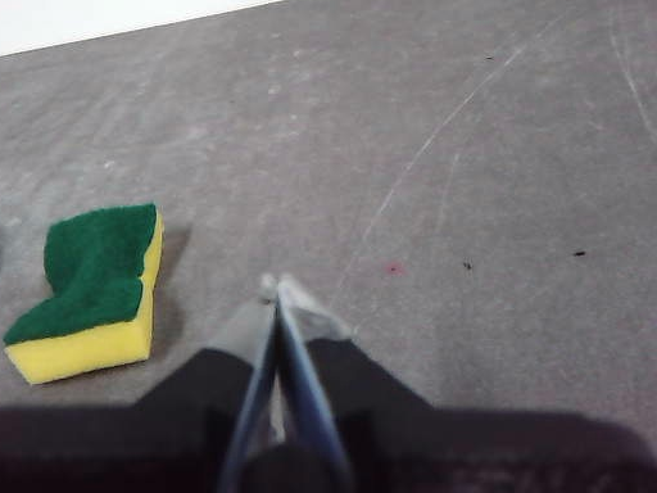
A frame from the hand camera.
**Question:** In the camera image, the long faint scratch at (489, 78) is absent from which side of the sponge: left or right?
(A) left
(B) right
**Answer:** A

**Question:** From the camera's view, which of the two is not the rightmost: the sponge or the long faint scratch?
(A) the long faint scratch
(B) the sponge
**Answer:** B

